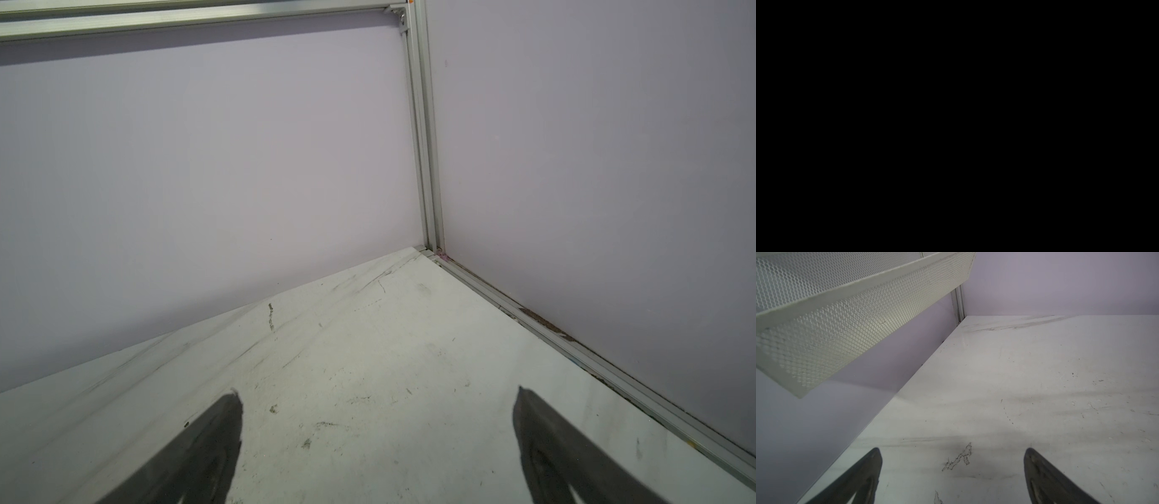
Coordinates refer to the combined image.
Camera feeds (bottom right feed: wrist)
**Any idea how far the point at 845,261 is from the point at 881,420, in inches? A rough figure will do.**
9in

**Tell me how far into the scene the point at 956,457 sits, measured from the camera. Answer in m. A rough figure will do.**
0.19m

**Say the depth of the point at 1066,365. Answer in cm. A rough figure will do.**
25cm

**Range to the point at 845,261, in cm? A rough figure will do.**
20cm

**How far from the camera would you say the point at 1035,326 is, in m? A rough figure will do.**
0.37m

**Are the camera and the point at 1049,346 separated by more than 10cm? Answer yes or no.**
yes

